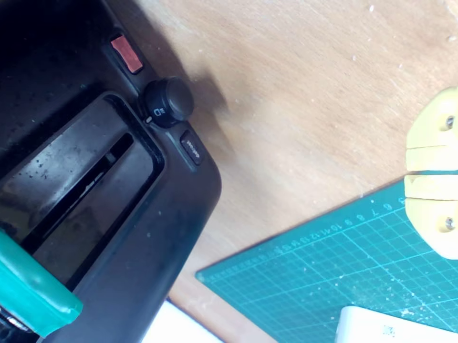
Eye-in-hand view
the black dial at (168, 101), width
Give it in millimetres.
38 millimetres
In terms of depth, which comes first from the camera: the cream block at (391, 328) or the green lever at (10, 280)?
The green lever
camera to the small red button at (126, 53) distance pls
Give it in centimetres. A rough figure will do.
26 centimetres
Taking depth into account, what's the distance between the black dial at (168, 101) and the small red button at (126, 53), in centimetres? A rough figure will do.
5 centimetres
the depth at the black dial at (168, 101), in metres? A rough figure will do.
0.26 metres
